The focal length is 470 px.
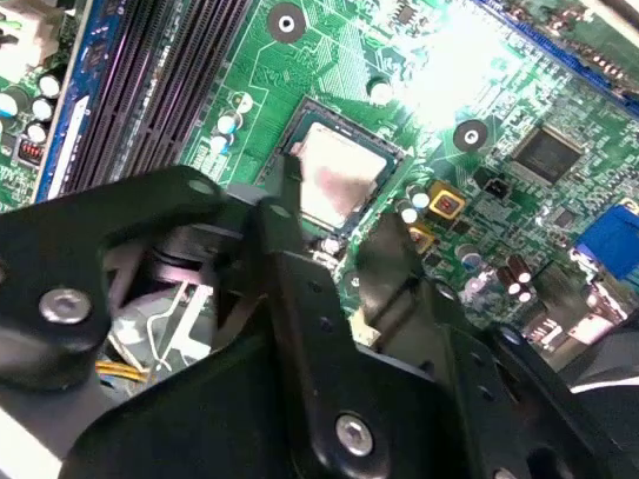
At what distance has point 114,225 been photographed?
8.3cm

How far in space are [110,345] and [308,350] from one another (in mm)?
162

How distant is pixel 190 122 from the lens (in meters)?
0.160

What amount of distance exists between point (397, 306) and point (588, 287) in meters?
0.111

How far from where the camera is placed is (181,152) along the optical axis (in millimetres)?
167

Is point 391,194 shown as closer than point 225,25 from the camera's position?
No

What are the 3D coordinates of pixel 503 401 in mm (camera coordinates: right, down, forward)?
(34, 30, 88)

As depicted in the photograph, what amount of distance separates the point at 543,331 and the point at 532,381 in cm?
11.7

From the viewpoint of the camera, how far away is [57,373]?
0.202 feet

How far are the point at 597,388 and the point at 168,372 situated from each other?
6.20 inches

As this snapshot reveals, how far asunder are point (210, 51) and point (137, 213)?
0.081 metres

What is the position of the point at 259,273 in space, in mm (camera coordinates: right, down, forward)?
(-12, 7, 92)

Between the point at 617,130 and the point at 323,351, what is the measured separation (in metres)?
0.153

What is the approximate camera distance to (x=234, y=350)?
76 mm

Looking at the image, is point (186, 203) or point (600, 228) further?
point (600, 228)

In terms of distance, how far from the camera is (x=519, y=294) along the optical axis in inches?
7.63

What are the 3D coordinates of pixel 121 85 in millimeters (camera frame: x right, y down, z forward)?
(-64, -50, 148)

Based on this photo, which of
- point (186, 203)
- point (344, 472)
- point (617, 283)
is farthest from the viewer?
point (617, 283)

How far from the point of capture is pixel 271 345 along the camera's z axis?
7.9 centimetres

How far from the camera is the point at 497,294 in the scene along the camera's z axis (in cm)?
21.0

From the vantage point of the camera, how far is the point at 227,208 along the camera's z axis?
0.111 m

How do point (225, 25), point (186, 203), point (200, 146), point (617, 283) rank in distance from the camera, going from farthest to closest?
point (617, 283), point (200, 146), point (225, 25), point (186, 203)

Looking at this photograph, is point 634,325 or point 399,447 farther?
point 634,325
